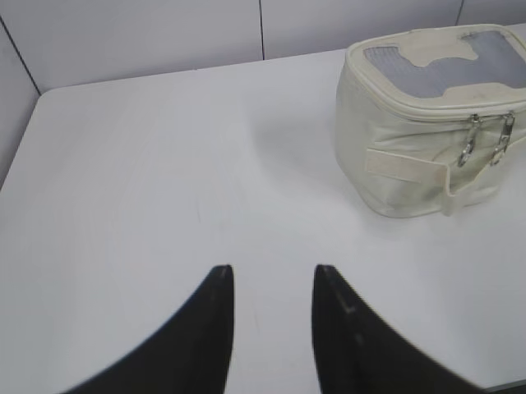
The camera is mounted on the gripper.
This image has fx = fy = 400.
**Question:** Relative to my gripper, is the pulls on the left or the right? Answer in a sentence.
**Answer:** Relative to the end effector, the pulls falls on the right.

